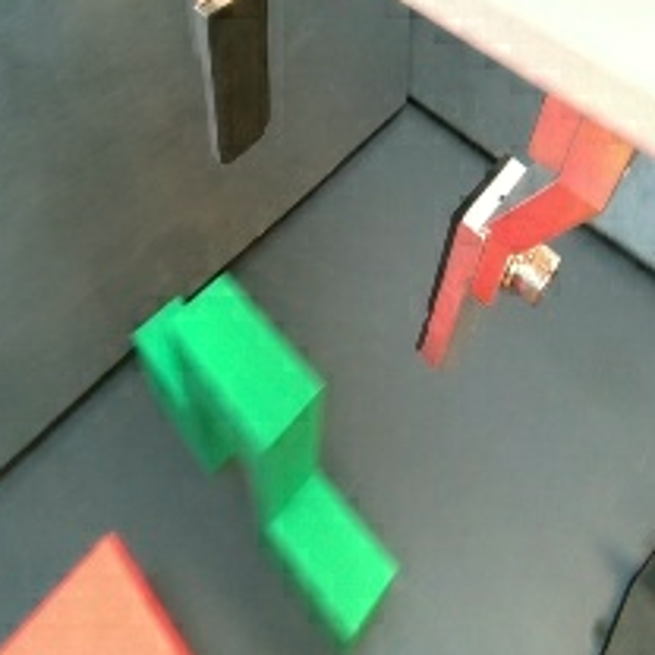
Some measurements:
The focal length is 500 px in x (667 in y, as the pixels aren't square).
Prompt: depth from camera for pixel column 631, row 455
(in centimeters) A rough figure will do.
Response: 30 cm.

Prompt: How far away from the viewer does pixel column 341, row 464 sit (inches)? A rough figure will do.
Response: 11 in, roughly.

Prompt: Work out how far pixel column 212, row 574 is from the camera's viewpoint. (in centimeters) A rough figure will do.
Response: Estimated at 25 cm.

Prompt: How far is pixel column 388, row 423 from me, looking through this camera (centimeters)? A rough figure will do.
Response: Somewhere near 30 cm.

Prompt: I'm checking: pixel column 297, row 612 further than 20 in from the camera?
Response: no

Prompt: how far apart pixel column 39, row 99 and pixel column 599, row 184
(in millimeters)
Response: Around 282 mm.

